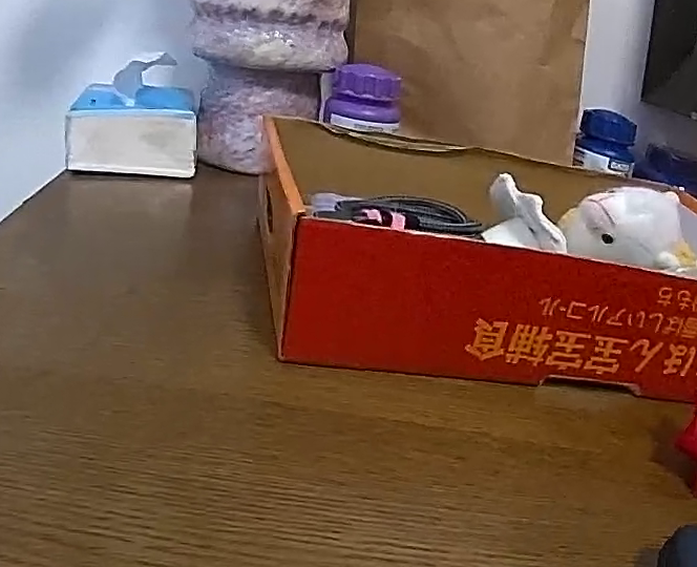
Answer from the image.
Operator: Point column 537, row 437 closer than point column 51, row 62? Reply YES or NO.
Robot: YES
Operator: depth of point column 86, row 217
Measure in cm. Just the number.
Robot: 50.5
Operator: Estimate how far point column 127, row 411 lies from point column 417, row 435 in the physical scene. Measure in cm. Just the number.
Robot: 12.0
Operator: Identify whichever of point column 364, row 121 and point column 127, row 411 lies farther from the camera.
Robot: point column 364, row 121
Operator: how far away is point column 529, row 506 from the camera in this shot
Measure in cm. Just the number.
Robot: 28.9
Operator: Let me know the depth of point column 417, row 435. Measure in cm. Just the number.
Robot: 32.2
